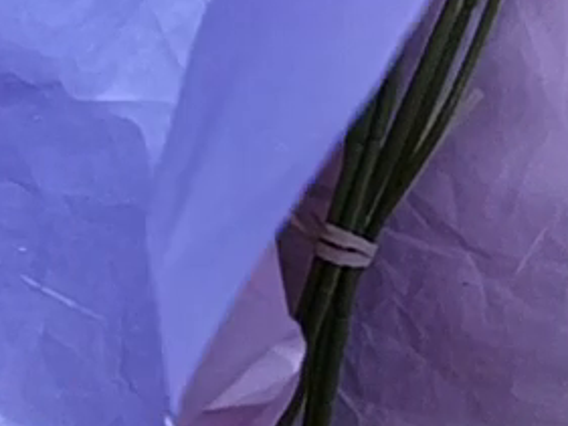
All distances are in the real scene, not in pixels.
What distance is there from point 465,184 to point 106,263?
0.076m

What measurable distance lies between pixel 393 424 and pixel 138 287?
2.73 inches

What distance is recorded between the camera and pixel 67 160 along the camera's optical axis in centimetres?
12.4

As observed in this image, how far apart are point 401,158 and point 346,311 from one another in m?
0.033

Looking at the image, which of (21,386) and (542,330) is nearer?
(21,386)

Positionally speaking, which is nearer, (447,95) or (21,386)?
(21,386)

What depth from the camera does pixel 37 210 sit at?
0.118m

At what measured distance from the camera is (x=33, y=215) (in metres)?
0.118

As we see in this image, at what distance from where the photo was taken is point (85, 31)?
0.130 m

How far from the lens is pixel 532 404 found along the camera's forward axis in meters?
0.136

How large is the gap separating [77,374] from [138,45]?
0.203 feet

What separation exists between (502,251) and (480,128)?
0.027 metres

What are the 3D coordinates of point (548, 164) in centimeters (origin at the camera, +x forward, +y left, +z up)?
(13.6, -5.5, 0.9)

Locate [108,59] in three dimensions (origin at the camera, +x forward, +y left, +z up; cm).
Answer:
(12.9, 3.4, 3.0)

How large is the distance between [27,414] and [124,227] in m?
0.037

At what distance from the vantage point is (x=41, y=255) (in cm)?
11.4

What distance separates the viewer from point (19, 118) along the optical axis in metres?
0.127

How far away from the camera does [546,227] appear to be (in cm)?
13.6

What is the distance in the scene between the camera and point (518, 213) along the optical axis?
139 millimetres

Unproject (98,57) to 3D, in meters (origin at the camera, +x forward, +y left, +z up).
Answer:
(0.129, 0.037, 0.030)
